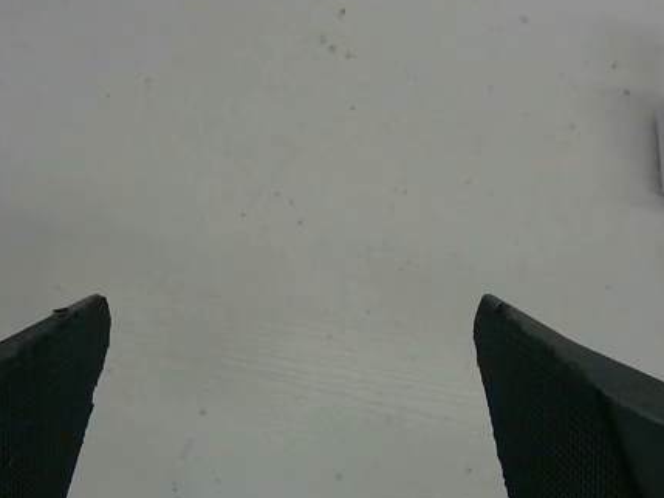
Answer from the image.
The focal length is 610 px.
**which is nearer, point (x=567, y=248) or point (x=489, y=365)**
Point (x=489, y=365).

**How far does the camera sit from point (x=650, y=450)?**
Somewhere near 6.9 cm.

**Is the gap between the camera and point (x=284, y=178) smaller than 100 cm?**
yes

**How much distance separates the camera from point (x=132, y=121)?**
It's about 41.6 cm away.

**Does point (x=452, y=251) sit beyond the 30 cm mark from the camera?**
yes

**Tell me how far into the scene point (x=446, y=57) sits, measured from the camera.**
Its depth is about 49.2 cm.

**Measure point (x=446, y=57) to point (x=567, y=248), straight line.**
Estimated: 18.0 cm.

